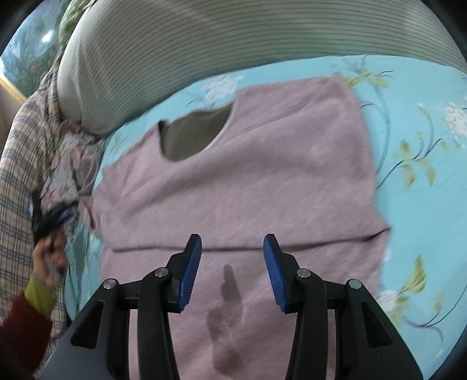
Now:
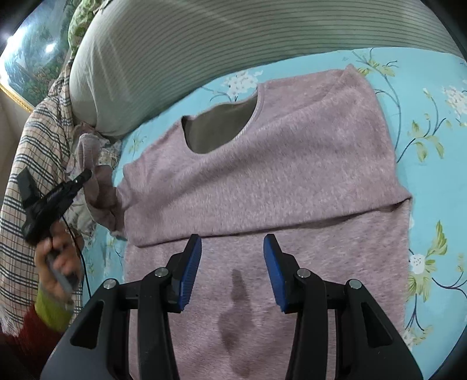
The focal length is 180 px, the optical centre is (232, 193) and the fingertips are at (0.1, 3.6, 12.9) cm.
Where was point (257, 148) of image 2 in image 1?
[225, 161]
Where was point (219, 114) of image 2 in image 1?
[193, 121]
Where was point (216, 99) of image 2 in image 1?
[193, 104]
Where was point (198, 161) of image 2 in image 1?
[168, 169]
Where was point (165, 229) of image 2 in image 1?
[137, 236]
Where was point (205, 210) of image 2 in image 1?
[172, 222]
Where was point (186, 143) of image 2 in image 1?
[161, 149]
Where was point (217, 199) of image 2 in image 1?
[184, 211]
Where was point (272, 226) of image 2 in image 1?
[233, 247]
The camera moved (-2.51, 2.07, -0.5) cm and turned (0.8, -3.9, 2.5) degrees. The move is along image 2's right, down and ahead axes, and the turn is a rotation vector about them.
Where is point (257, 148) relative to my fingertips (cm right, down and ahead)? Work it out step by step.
In image 1: (225, 161)
Lens distortion: small
Without the rotation = (225, 161) rotated by (-0.8, 3.9, -2.5) degrees = (236, 164)
Disparity in x = 236 - 257 = -21 px
Pixels from centre = 236 - 232 = 4 px
Depth = (focal length * move right - pixels from centre * move ahead) / disparity = (180 * (-2.51) - 4 * (-0.5)) / (-21) = (-451.8 - (-2)) / (-21) = -449.8 / (-21) = 21.4 cm
Right of the camera: about 3.0 cm
Down from the camera: about -5.5 cm
Offset = (right, down, depth) - fingertips = (3.0, -5.5, 21.4) - (0.1, 3.6, 12.9) = (2.9, -9.1, 8.5) cm
Would the fingertips close on that exact spot? no
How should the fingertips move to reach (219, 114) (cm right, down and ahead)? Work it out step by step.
In image 1: (193, 121)
Lens distortion: too large to triangulate
Depth: about 27.2 cm
Right of the camera: about -2.2 cm
Down from the camera: about -12.8 cm
Offset = (right, down, depth) - fingertips = (-2.2, -12.8, 27.2) - (0.1, 3.6, 12.9) = (-2.3, -16.4, 14.3) cm
Would the fingertips close on that exact spot? no
